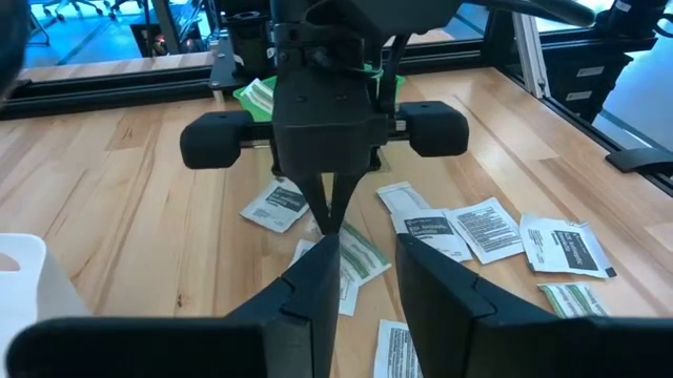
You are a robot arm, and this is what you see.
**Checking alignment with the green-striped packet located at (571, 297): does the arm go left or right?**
Going by the photo, right.

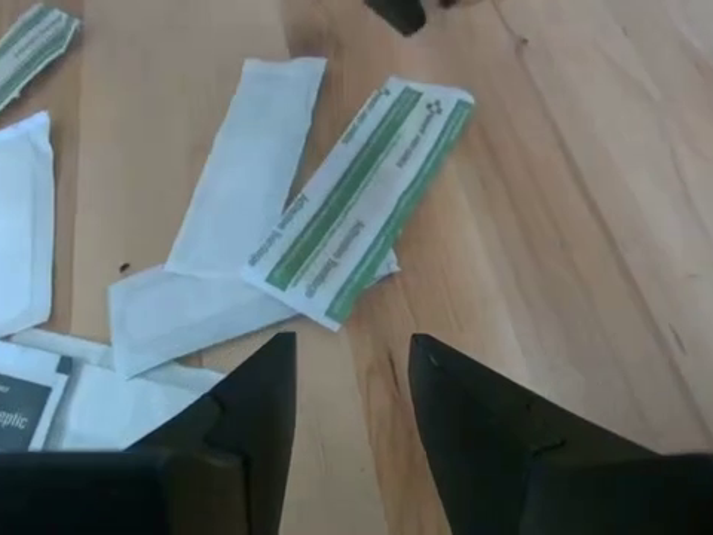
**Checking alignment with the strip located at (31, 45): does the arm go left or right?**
Going by the photo, left.

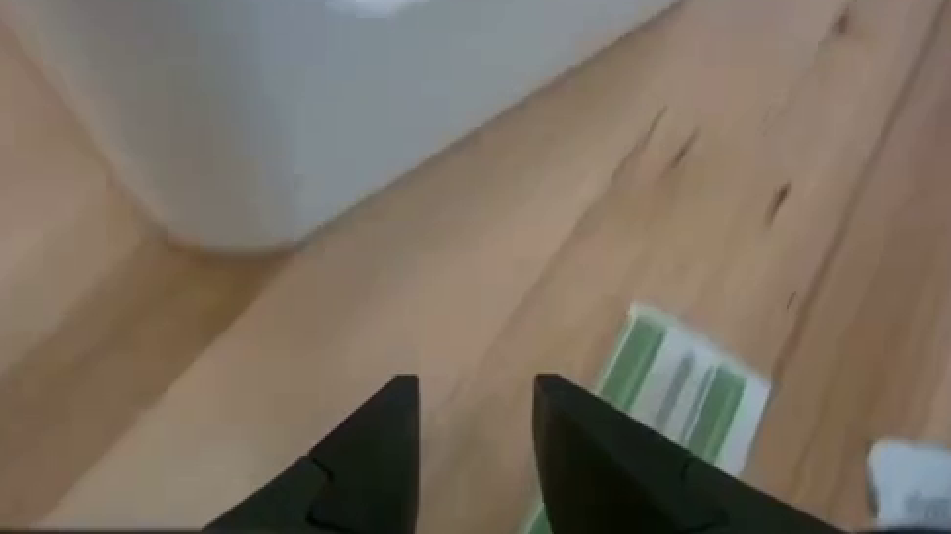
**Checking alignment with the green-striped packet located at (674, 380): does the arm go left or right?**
Going by the photo, right.

